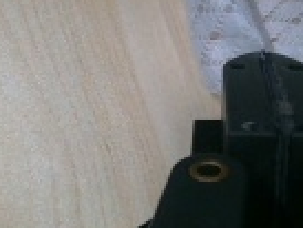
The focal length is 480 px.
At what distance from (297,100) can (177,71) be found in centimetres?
4.4

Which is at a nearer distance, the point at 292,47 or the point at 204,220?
the point at 204,220

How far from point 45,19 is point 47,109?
25 millimetres

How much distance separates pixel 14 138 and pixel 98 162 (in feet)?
0.070

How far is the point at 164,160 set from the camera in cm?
11.2

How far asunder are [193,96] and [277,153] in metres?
0.045

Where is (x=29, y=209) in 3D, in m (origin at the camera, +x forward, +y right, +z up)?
(0.114, -0.026, -0.021)

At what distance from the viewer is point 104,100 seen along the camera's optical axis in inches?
4.69

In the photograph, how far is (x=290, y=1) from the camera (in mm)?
106

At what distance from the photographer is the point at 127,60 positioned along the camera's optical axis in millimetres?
122

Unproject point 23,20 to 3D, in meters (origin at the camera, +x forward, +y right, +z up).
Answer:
(0.129, -0.033, 0.025)

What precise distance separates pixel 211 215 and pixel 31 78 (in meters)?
0.075

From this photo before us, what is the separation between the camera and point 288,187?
75mm

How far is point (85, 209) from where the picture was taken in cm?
11.2

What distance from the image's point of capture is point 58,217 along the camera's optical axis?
4.42 inches

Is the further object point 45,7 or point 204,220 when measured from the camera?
point 45,7

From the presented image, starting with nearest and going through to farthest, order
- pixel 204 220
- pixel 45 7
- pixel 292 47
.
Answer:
pixel 204 220
pixel 292 47
pixel 45 7

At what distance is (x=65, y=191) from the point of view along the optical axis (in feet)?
0.373

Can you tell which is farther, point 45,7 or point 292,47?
point 45,7

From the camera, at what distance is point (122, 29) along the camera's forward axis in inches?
4.90

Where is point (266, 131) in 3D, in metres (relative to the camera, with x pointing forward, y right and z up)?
(0.073, 0.018, -0.003)

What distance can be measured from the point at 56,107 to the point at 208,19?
4.3 cm

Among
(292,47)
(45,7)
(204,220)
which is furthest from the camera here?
(45,7)
